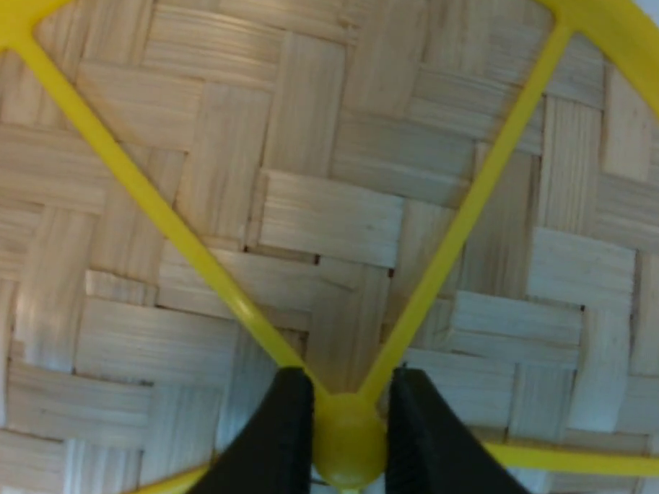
Depth estimate for the surface at 474,469, please. Use a full sentence.
Answer: The surface at 474,469 has a depth from the camera of 3.2 in.
What's the distance from my viewpoint to the surface at 105,78? Use a full sentence.
Answer: From where the picture was taken, the surface at 105,78 is about 4.9 in away.
Can you tell how far the surface at 359,262 is from the camera? Use a full sentence.
Answer: The surface at 359,262 is at a depth of 4.9 in.
please estimate depth for the surface at 172,156
Use a full sentence.
Answer: Seen from the camera, the surface at 172,156 lies at a depth of 4.9 in.
Please tell me the depth of the surface at 146,268 as seen from the camera. Use a full sentence.
Answer: In this image, the depth of the surface at 146,268 is roughly 4.8 in.
How far is it from the surface at 172,156 over to the surface at 146,268? Use a full sentence.
Answer: The actual distance between the surface at 172,156 and the surface at 146,268 is close to 0.9 in.
Along the viewing direction, how far away is the surface at 136,64? Use a full sentence.
Answer: Along the camera's viewing axis, the surface at 136,64 is 4.9 in out.
What's the depth to the surface at 304,288? Use a full sentence.
Answer: The camera sees the surface at 304,288 at a depth of 4.9 in.
